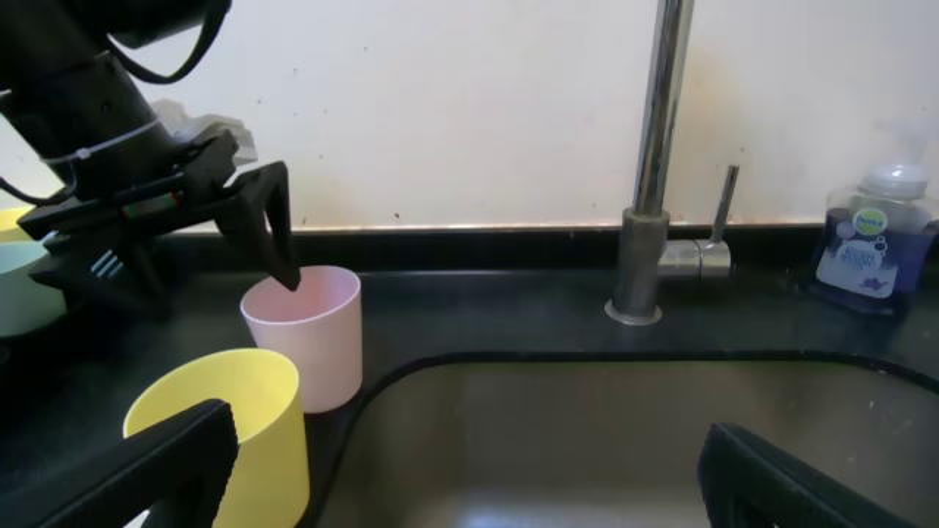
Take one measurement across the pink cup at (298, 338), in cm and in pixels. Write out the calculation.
Physical span: about 6.6 cm
Opposite edges: (255, 340), (361, 337)
Span in the image = sqrt((361 - 255)^2 + (340 - 337)^2) = 106 px
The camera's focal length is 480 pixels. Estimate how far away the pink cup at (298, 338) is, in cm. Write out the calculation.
Depth = focal length * physical span / span in the image = 480 * 6.6 / 106 = 29.9 cm
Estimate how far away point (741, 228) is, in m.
0.482
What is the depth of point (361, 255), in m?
0.505
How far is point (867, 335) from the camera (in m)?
0.393
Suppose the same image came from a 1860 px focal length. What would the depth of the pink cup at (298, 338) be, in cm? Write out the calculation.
Depth = focal length * physical span / span in the image = 1860 * 6.6 / 106 = 115.8 cm
